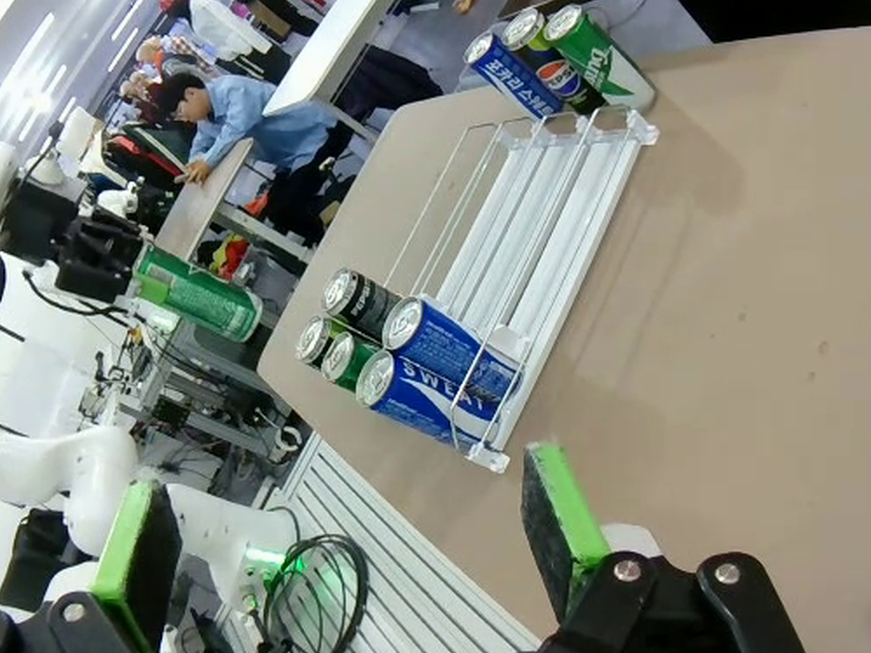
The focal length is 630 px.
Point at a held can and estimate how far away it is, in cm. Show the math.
Location: (191, 294)
Edge pixels: (185, 317), (207, 272)
Apparent size = sqrt((207 - 185)**2 + (317 - 272)**2) = 50 px
Physical size ~ 5.0 cm
Depth = focal length * physical size / apparent size = 630 * 5.0 / 50 = 63.0 cm
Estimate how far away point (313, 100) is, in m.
2.17
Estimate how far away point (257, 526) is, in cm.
102.5
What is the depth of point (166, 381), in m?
2.79
